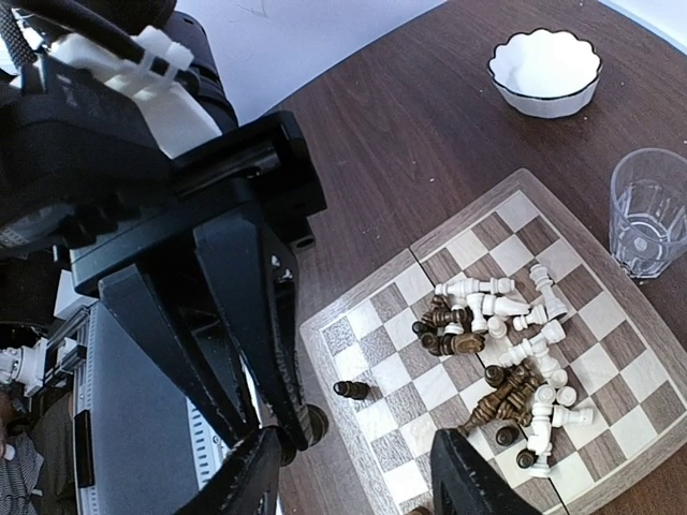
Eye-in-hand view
Q1. Should the jaws be shifted right to match up with the board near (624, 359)? Answer yes or no.
A1. Yes.

